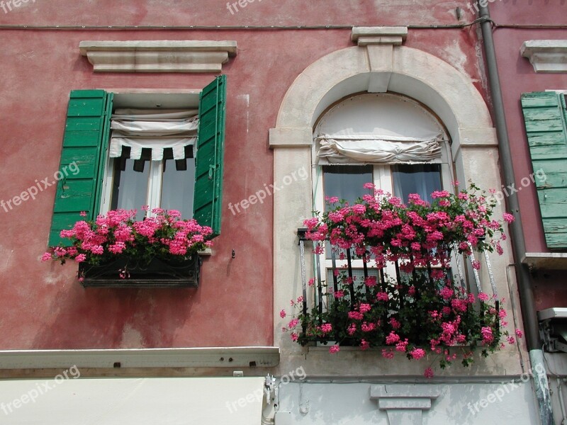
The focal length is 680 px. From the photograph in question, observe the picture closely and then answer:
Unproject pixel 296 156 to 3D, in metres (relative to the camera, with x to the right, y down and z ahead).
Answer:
(0.14, -0.57, 7.02)

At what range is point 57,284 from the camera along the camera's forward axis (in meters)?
6.44

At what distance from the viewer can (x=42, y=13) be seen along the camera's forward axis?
793cm

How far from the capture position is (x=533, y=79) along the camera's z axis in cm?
741

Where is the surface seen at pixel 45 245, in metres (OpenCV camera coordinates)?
(-2.32, 0.32, 6.62)

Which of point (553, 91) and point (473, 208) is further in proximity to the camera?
point (553, 91)

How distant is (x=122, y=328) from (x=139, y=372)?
0.45 m

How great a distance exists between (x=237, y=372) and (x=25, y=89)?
3.99m

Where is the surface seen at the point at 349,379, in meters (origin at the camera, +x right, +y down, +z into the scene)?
(0.57, 1.46, 5.96)

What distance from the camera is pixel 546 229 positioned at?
6.52 meters

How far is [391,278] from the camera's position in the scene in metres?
6.17

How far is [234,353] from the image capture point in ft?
19.7

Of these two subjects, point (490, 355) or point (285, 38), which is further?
point (285, 38)

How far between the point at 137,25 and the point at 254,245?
3.10 metres

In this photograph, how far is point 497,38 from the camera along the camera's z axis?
7.66 m

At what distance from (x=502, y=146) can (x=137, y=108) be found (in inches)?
158

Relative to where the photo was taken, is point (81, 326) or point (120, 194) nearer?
point (81, 326)

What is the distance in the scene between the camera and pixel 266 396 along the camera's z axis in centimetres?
559

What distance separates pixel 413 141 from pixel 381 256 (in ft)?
6.91

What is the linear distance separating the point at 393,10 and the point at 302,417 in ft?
15.7

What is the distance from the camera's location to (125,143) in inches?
298
